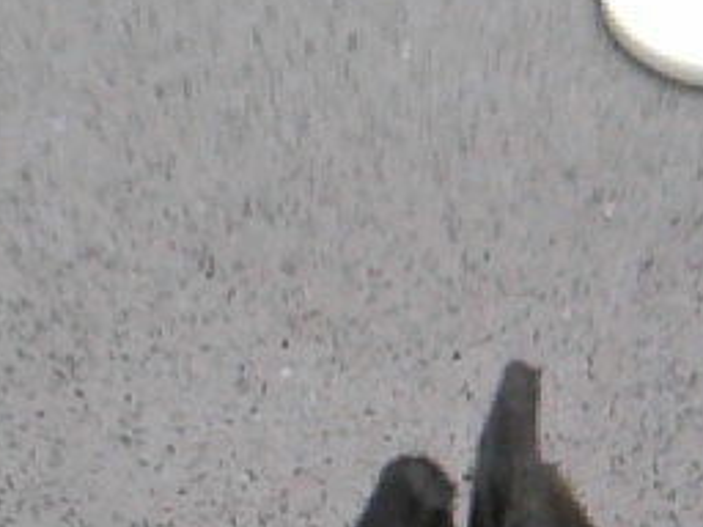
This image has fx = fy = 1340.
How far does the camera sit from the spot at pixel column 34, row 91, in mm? around 375 millimeters
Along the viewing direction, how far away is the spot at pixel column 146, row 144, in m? around 0.36 meters
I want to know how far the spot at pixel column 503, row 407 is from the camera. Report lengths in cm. around 13 centimeters
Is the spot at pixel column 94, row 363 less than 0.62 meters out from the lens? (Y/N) Y
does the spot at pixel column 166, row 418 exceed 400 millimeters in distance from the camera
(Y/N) N
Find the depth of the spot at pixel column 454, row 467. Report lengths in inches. around 12 inches
